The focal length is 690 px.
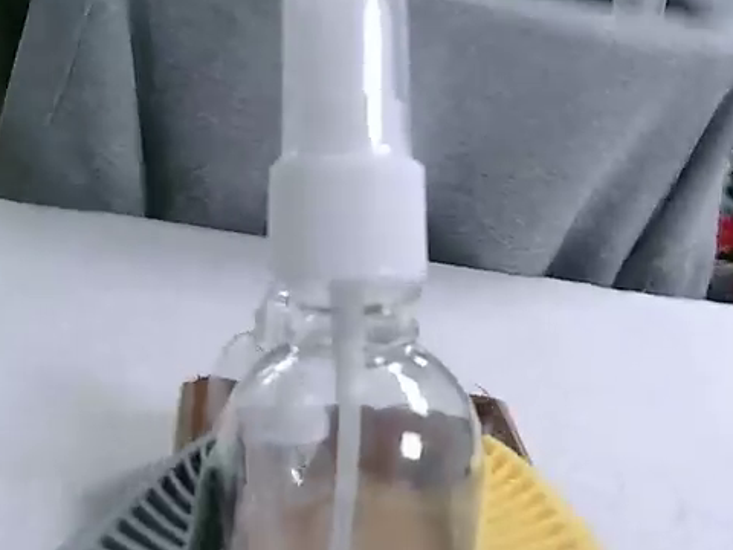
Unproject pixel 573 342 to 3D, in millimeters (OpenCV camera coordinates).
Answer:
(121, 40, 418)

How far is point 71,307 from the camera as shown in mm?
346

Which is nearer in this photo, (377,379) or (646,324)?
(377,379)

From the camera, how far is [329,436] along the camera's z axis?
8.8 cm

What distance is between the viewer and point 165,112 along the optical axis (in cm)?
41.0

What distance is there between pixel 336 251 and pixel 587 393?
1.102 ft

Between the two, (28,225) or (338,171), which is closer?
(338,171)

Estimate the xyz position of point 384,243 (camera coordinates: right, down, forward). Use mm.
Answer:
(2, -4, 84)

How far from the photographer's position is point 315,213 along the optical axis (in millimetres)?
84

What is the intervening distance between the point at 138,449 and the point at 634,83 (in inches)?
13.54

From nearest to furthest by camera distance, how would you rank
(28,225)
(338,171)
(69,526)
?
(338,171) < (69,526) < (28,225)

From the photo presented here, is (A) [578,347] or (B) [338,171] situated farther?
(A) [578,347]

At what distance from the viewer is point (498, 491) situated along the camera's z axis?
0.336ft

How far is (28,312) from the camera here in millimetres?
338

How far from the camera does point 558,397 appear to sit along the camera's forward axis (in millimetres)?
380

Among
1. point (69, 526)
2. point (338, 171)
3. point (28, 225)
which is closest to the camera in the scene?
point (338, 171)

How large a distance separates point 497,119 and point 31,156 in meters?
0.28

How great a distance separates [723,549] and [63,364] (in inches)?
12.67

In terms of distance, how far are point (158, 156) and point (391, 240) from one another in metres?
0.37

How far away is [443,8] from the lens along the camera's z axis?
388 millimetres

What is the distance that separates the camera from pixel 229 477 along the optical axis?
97mm

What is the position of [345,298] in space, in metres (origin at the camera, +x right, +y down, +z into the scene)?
(-0.003, 0.003, 0.085)

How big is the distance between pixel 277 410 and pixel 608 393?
337mm
